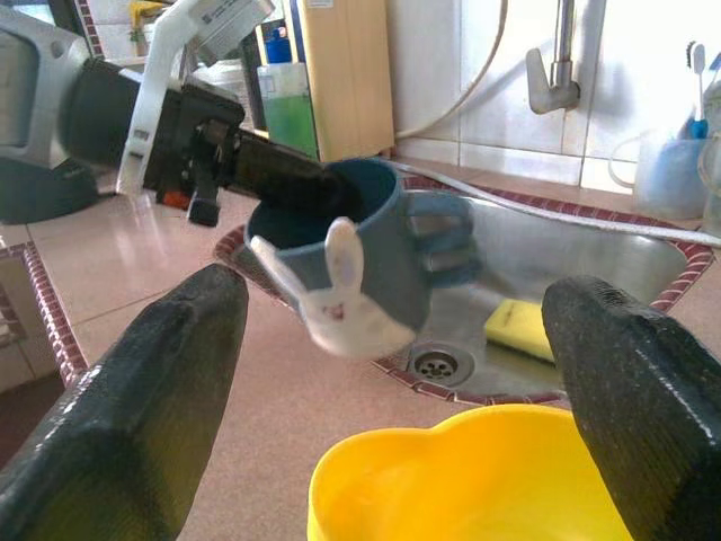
Along the optical axis, point column 491, row 223 is offset behind point column 697, row 299 by 10.4 inches.
